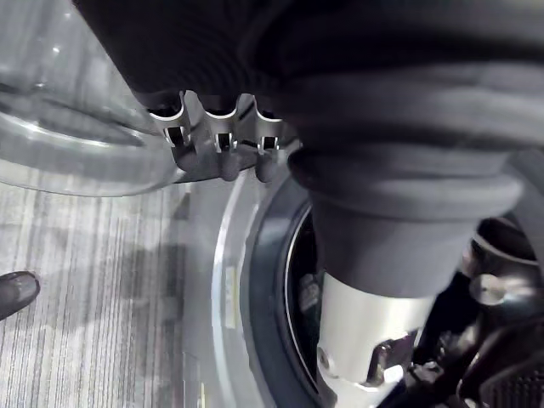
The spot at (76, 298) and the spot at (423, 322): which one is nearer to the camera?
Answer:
the spot at (423, 322)
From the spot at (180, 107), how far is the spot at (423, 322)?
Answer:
about 14.8 centimeters
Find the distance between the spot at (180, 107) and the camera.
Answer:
about 14.2 centimeters
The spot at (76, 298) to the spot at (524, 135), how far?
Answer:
about 61.5 centimeters
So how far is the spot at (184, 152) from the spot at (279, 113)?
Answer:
about 11.8 centimeters
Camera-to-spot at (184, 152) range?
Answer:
about 16.4 centimeters
